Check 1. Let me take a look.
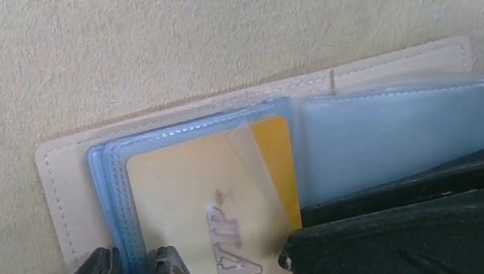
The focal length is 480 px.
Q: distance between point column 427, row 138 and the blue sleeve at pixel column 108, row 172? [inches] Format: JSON {"value_in": 4.9}
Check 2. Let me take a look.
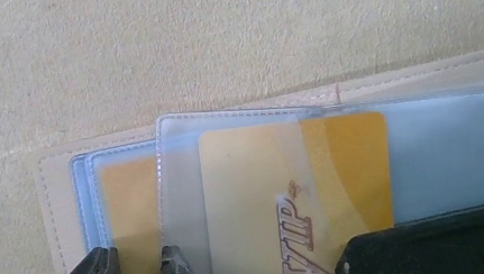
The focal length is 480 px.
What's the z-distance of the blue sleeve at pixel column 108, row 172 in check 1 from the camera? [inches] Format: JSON {"value_in": 5.7}
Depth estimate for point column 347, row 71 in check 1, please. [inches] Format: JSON {"value_in": 7.2}
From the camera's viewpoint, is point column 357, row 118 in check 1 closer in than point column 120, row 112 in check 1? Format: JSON {"value": false}
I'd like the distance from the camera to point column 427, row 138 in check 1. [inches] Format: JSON {"value_in": 7.8}
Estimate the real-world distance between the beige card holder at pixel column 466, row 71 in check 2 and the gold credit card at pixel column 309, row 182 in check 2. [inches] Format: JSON {"value_in": 2.5}
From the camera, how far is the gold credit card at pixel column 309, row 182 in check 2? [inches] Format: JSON {"value_in": 5.8}
